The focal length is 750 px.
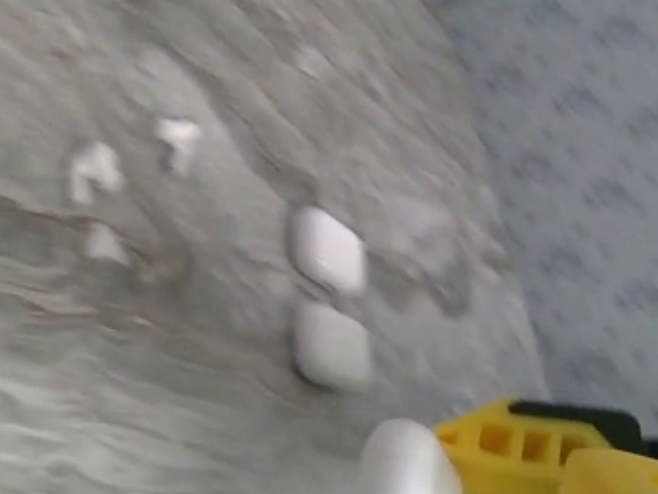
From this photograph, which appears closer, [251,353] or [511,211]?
[251,353]

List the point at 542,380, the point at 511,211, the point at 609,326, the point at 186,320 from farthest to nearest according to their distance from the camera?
1. the point at 511,211
2. the point at 609,326
3. the point at 542,380
4. the point at 186,320

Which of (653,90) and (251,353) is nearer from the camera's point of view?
(251,353)

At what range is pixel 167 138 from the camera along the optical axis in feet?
1.24

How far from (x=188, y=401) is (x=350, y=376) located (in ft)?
0.40

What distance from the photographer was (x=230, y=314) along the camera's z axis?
386 mm

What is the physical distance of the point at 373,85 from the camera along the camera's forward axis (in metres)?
0.65

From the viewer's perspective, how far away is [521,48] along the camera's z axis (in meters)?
0.93

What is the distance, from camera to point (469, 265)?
715 millimetres

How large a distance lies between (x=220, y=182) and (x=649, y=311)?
57.3cm

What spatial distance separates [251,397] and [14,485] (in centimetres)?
14.6

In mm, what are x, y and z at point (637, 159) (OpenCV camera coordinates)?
(328, -94, 848)

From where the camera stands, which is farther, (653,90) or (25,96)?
(653,90)

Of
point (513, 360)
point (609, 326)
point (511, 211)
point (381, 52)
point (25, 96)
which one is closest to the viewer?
point (25, 96)

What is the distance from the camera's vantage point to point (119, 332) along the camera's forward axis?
0.32m

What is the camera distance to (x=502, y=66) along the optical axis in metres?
0.94

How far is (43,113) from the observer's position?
31.2 cm

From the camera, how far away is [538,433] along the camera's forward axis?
25.0 centimetres

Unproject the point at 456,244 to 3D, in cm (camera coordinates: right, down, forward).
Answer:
(11.3, -0.3, 70.1)

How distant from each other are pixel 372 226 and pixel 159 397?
0.888 feet

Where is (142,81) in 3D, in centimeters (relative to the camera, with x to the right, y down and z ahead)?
(-9.7, -8.6, 37.9)

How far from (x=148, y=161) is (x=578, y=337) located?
2.040 ft

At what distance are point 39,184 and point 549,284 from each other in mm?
686
